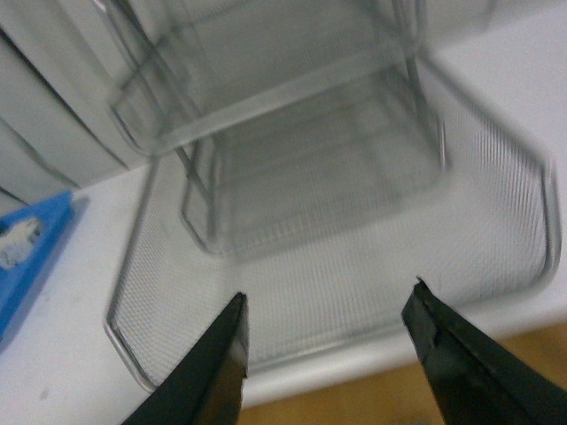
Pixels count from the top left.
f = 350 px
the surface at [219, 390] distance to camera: 7.3 centimeters
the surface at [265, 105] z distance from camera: 29.0 centimeters
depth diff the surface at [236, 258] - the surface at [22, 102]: -16.3 centimeters
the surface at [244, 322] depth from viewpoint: 9.5 centimeters
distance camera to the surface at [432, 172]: 35.4 centimeters
